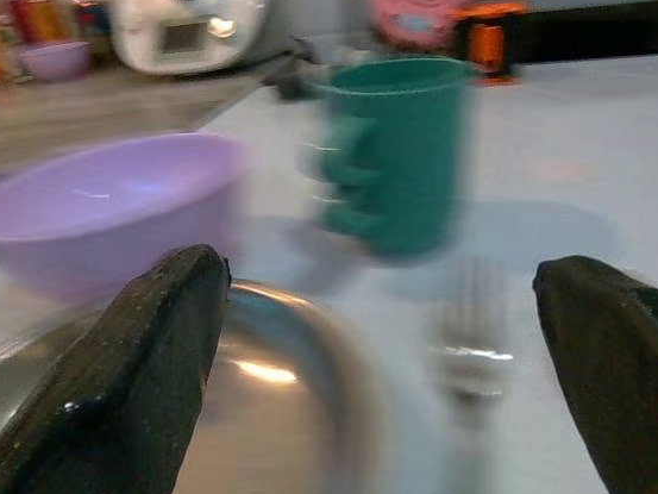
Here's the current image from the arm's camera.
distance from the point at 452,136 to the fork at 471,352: 10 cm.
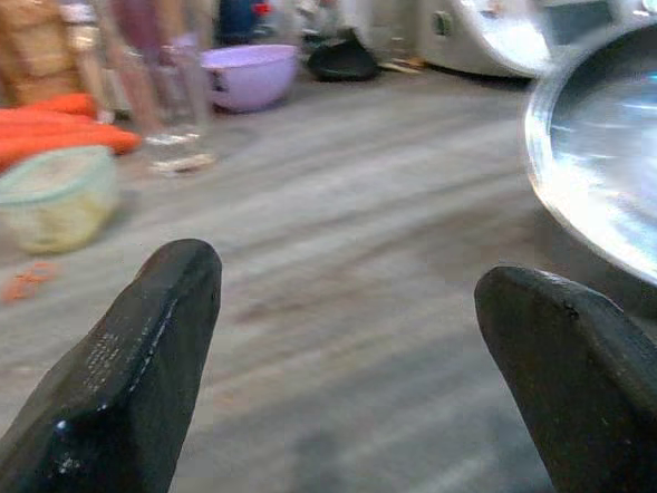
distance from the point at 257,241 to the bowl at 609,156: 19 cm.
